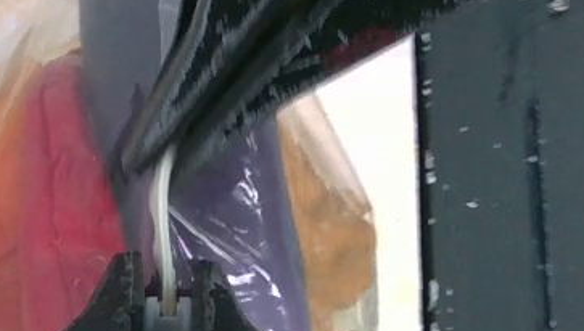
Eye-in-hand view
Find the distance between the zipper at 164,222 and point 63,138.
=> 3.8 cm
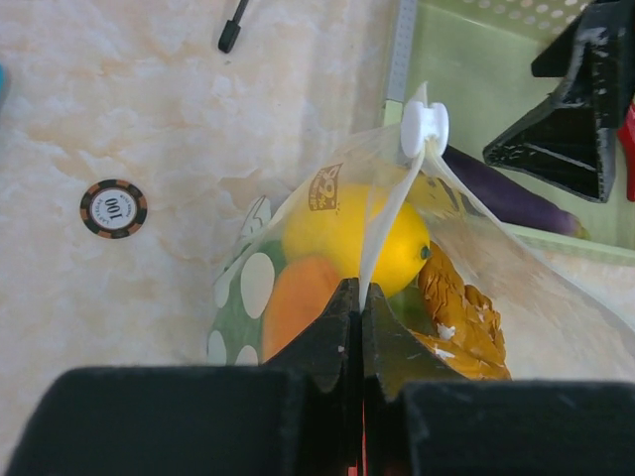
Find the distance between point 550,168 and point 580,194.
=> 2.3 cm
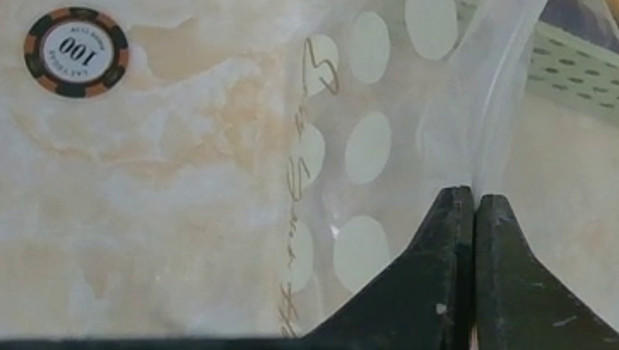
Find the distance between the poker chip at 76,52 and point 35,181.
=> 5.7 cm
